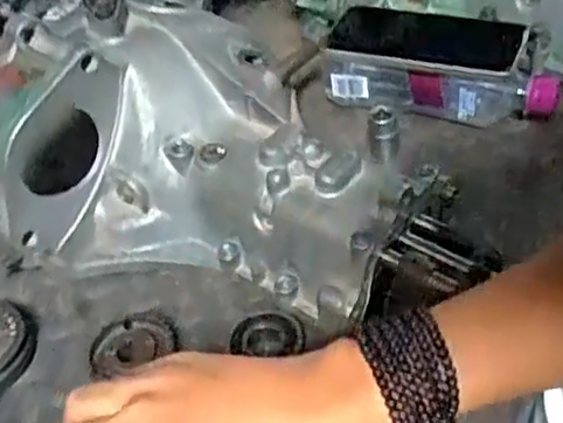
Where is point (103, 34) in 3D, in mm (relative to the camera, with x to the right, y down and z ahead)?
(-126, -125, 536)

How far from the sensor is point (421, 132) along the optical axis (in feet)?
2.06

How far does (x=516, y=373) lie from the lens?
344mm

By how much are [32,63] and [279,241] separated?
203 millimetres

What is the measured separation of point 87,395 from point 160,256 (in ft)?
0.61

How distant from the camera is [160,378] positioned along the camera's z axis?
0.36 m

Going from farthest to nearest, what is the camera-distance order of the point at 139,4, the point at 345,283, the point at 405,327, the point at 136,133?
the point at 139,4
the point at 136,133
the point at 345,283
the point at 405,327

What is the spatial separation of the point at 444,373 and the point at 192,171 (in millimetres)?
250

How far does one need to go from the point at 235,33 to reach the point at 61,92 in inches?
6.06

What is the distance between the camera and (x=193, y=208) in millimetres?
534

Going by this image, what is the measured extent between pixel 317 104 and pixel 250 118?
0.18 meters

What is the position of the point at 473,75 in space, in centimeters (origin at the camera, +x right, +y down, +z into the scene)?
(14.9, -10.5, 56.8)

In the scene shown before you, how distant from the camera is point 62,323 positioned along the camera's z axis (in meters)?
0.53

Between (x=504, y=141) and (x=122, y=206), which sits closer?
(x=122, y=206)

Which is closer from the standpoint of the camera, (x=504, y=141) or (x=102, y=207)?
(x=102, y=207)

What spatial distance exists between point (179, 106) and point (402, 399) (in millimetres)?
279

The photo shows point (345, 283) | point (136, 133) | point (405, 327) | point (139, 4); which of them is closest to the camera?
point (405, 327)

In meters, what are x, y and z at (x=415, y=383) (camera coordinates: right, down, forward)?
(0.062, 0.080, 0.340)

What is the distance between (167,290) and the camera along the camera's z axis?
1.776 feet

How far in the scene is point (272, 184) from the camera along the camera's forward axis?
0.48 meters

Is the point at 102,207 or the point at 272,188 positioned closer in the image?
the point at 272,188

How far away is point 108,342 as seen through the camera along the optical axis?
0.49 m

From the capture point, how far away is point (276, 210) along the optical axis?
1.601ft
